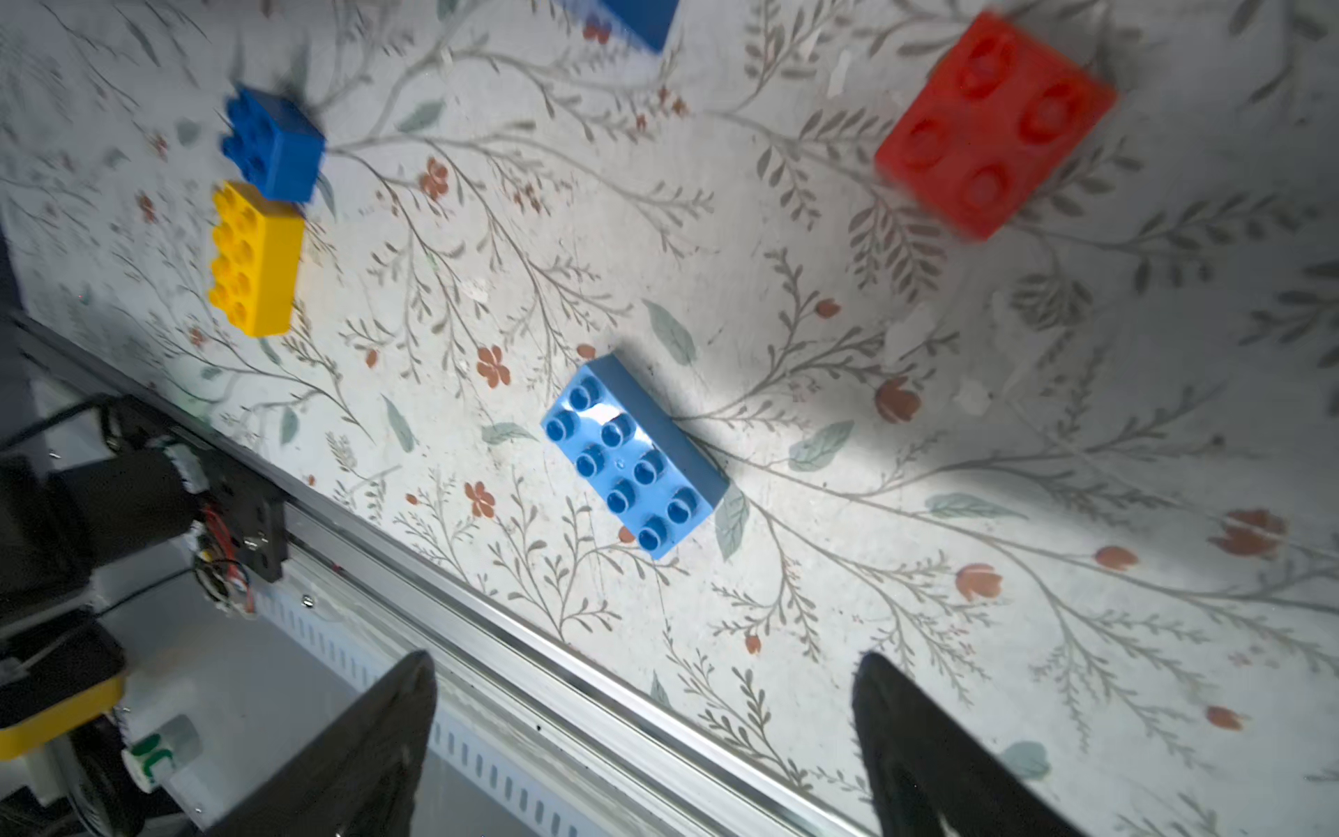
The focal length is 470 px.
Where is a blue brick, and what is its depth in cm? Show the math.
Location: (657, 483)
Edges: (568, 385), (695, 526)
Size in the image = √((695 - 568)² + (526 - 385)²) = 190 px
Physical size ≈ 6.1 cm
Depth = focal length · physical size / size in the image = 470 · 6.1 / 190 = 15.1 cm
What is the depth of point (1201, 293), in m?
0.107
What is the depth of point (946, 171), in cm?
10.5
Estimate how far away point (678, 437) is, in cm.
16.5
